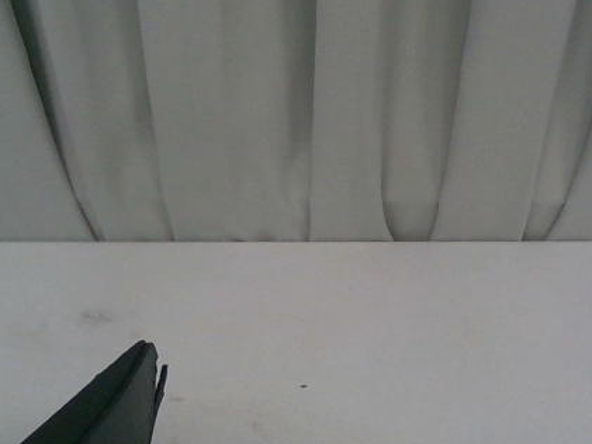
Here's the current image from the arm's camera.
white table position in the image - (x=385, y=311)
depth reading for point (x=196, y=170) - 53.2 cm
